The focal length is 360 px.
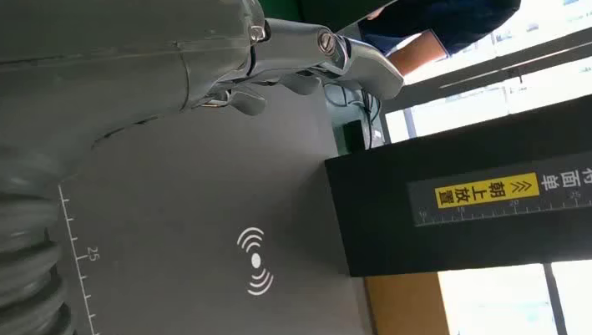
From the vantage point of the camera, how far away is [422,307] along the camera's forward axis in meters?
0.50

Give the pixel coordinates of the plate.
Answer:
(200, 230)

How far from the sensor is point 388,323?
515 mm

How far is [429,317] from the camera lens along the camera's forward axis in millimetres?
500

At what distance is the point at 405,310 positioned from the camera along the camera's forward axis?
50.8 cm

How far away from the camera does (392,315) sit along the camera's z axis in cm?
51.3
